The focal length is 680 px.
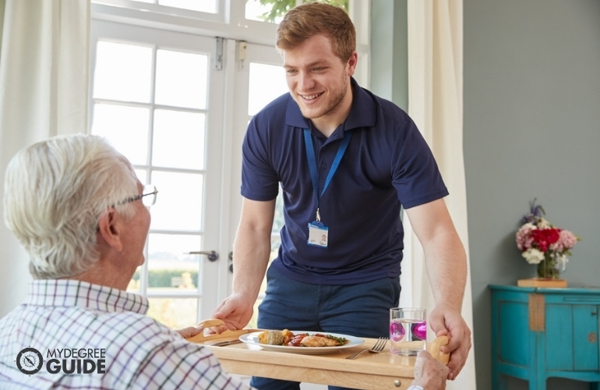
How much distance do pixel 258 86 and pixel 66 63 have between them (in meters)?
1.11

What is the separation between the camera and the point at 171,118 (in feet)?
11.4

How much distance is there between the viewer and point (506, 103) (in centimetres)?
421

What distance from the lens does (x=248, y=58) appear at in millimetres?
3680

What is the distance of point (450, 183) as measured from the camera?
3.70 m

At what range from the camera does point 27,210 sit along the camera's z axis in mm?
1084

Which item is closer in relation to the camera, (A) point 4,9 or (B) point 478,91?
(A) point 4,9

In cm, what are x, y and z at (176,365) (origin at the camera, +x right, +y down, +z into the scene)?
(-18, 25, 102)

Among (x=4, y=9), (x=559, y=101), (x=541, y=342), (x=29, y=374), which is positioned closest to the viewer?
(x=29, y=374)

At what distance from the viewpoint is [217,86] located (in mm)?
3586

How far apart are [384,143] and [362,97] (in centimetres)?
19

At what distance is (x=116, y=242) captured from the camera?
3.81 feet

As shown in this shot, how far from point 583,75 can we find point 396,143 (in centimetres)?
294

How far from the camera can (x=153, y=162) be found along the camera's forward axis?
11.3ft

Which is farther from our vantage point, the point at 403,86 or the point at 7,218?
the point at 403,86

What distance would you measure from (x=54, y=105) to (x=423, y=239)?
5.72ft

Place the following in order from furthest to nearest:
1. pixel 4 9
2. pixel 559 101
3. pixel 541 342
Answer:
pixel 559 101 → pixel 541 342 → pixel 4 9

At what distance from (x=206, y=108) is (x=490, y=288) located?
77.3 inches

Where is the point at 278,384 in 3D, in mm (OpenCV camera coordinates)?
(-63, 555, 2002)

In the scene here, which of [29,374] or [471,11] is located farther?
[471,11]

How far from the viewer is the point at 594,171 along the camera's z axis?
4.43 meters

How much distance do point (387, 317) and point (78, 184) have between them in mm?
1196

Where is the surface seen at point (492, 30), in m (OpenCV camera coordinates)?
(1.19, -1.02, 4.21)
